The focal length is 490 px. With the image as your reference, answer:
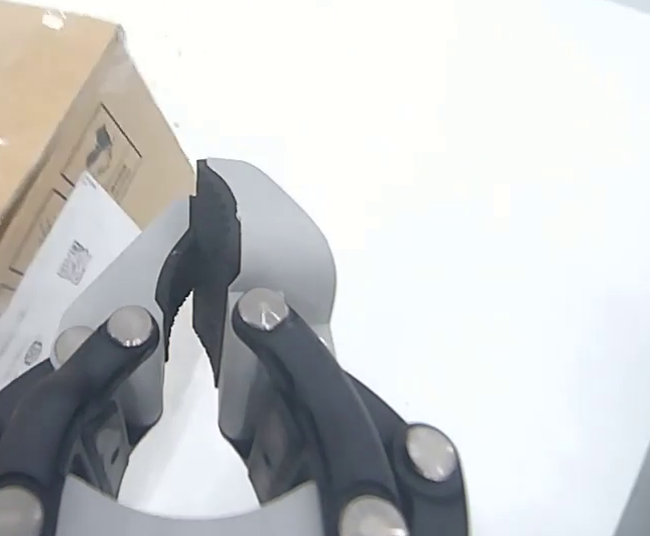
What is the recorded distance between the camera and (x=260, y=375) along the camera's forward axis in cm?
8.2

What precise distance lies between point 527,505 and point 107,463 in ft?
0.85

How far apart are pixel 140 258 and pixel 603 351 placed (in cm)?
27.7

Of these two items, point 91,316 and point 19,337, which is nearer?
point 91,316

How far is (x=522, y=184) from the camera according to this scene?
12.66 inches

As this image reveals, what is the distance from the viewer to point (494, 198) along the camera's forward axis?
319mm

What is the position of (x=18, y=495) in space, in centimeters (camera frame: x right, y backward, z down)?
(-3.8, -5.6, 2.9)

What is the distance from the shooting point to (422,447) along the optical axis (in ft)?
0.26

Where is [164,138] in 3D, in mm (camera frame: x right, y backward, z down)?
(-78, -220, -61)

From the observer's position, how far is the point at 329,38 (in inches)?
13.63

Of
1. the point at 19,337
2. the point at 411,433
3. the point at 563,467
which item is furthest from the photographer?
the point at 563,467

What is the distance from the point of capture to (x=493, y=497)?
281mm

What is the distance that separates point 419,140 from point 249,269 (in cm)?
25.8

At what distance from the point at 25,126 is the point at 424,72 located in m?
0.27

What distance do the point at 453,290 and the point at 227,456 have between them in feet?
0.53

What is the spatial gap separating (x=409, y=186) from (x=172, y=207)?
23.0cm

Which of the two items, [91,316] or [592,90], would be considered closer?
[91,316]

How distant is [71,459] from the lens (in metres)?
0.06

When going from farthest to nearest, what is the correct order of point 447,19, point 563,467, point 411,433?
point 447,19 → point 563,467 → point 411,433

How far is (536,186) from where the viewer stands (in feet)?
1.05

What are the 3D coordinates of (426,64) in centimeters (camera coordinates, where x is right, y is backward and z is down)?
(6.8, -34.1, -13.8)

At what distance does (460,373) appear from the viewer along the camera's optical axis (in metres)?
0.29

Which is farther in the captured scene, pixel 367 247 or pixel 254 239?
pixel 367 247
